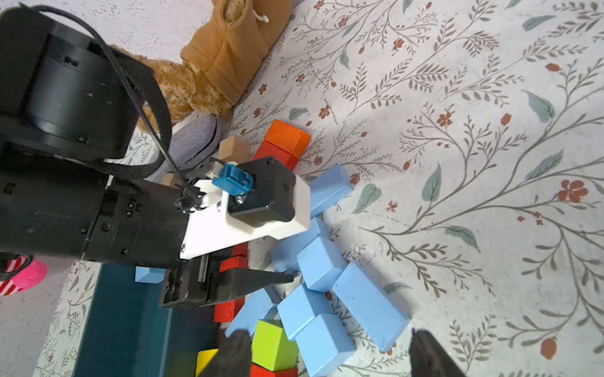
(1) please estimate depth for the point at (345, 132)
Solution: Roughly 31.5 centimeters from the viewpoint.
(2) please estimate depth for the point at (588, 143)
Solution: Roughly 17.8 centimeters from the viewpoint.
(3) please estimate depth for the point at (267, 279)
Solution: Roughly 24.6 centimeters from the viewpoint.
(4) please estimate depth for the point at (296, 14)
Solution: Roughly 46.4 centimeters from the viewpoint.
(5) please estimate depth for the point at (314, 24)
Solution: Roughly 42.4 centimeters from the viewpoint.
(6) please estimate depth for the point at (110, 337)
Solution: Roughly 37.6 centimeters from the viewpoint.
